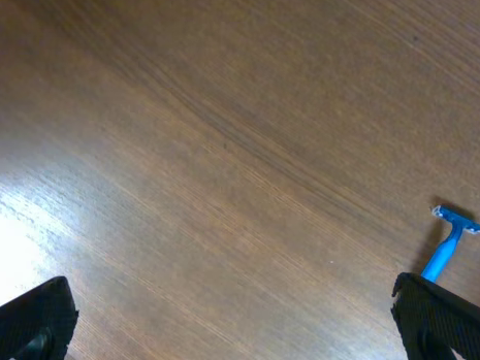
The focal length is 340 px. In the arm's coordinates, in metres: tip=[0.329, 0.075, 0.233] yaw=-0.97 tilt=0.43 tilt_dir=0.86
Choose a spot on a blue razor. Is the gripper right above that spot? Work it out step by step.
Blue razor: at (462, 224)
Going straight down, the gripper lands at: (266, 199)
Error right in the picture ≈ 0.183 m
Error up in the picture ≈ -0.018 m
Picture right, in the arm's axes = (cos(yaw), sin(yaw)) = (cos(-0.97), sin(-0.97)) = (0.565, -0.825)
Picture up, in the arm's axes = (-sin(yaw), cos(yaw)) = (0.825, 0.565)
Move = error right × picture right + error up × picture up = 0.183 × (0.565, -0.825) + (-0.018) × (0.825, 0.565) = (0.089, -0.161) m
New position = tip + move = (0.329, 0.075) + (0.089, -0.161) = (0.418, -0.086) m
Length of the move = √(0.089² + (-0.161)²) = 0.184 m
Lined up (within 0.02 m)? 0.184 ≥ 0.02, so no
